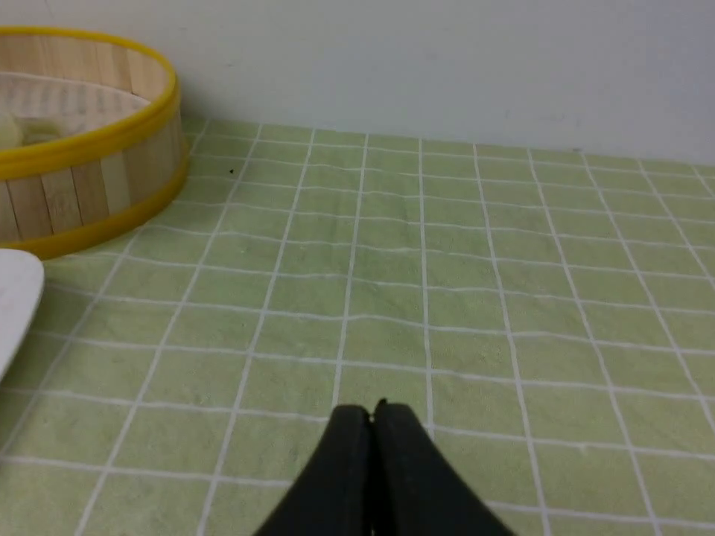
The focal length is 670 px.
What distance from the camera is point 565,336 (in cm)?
39.1

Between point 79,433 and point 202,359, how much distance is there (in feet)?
0.232

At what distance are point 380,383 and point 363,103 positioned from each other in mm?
326

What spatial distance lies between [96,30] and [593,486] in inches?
20.86

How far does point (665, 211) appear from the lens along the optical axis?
0.527 meters

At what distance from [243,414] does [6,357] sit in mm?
114

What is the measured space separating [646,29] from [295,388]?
417 millimetres

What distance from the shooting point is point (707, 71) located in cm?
56.2

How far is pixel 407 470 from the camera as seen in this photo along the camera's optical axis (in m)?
0.090

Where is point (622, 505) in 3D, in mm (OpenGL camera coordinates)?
(115, -104, -295)

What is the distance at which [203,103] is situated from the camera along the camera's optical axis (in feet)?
2.016

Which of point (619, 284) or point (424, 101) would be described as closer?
point (619, 284)

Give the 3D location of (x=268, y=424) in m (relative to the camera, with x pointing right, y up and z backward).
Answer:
(-0.042, -0.075, -0.320)

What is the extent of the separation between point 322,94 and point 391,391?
0.339 m

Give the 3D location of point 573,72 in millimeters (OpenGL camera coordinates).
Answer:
(180, 163, -571)

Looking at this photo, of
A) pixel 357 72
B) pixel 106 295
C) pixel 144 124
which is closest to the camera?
pixel 106 295

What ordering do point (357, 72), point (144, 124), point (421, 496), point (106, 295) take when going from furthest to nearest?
point (357, 72), point (144, 124), point (106, 295), point (421, 496)

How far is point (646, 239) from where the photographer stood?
0.489m

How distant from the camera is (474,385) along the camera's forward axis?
35.1cm

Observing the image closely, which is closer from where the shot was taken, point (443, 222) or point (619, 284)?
point (619, 284)

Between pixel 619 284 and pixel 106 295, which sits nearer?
pixel 106 295

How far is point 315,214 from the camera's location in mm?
487

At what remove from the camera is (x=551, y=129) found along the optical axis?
602 millimetres
